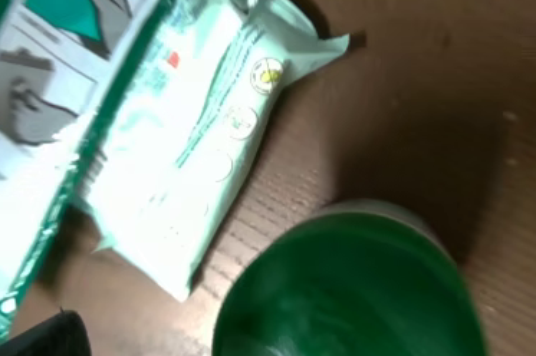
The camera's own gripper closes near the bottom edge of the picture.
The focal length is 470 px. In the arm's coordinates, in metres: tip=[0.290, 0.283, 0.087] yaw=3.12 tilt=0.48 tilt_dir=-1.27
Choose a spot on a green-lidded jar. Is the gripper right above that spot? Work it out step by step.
Green-lidded jar: pixel (349, 345)
Where the gripper would land: (322, 330)
Offset right in the image ≈ 0.006 m
Offset up in the image ≈ -0.003 m
Image right, in the arm's axes = (cos(yaw), sin(yaw)) = (cos(3.12), sin(3.12)) = (-1.000, 0.022)
Image up, in the arm's axes = (-sin(yaw), cos(yaw)) = (-0.022, -1.000)
Move = offset right × image right + offset up × image up = 0.006 × (-1.000, 0.022) + (-0.003) × (-0.022, -1.000) = (-0.006, 0.003) m
Target = tip + move = (0.290, 0.283) + (-0.006, 0.003) = (0.284, 0.286) m
Length of the move = √((-0.006)² + 0.003²) = 0.007 m
Lined up (within 0.02 m)? 0.007 < 0.02, so yes
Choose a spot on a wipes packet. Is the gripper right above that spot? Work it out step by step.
Wipes packet: pixel (237, 45)
Where the gripper would land: (322, 330)
Offset right in the image ≈ -0.038 m
Offset up in the image ≈ 0.083 m
Image right, in the arm's axes = (cos(yaw), sin(yaw)) = (cos(3.12), sin(3.12)) = (-1.000, 0.022)
Image up, in the arm's axes = (-sin(yaw), cos(yaw)) = (-0.022, -1.000)
Move = offset right × image right + offset up × image up = -0.038 × (-1.000, 0.022) + 0.083 × (-0.022, -1.000) = (0.036, -0.084) m
Target = tip + move = (0.290, 0.283) + (0.036, -0.084) = (0.326, 0.199) m
Length of the move = √(0.036² + (-0.084)²) = 0.091 m
Lined up (within 0.02 m)? 0.091 ≥ 0.02, so no
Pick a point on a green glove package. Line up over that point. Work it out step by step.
Green glove package: pixel (23, 12)
Where the gripper would land: (322, 330)
Offset right in the image ≈ -0.128 m
Offset up in the image ≈ 0.102 m
Image right, in the arm's axes = (cos(yaw), sin(yaw)) = (cos(3.12), sin(3.12)) = (-1.000, 0.022)
Image up, in the arm's axes = (-sin(yaw), cos(yaw)) = (-0.022, -1.000)
Move = offset right × image right + offset up × image up = -0.128 × (-1.000, 0.022) + 0.102 × (-0.022, -1.000) = (0.126, -0.105) m
Target = tip + move = (0.290, 0.283) + (0.126, -0.105) = (0.416, 0.178) m
Length of the move = √(0.126² + (-0.105)²) = 0.164 m
Lined up already (within 0.02 m)? 0.164 ≥ 0.02, so no
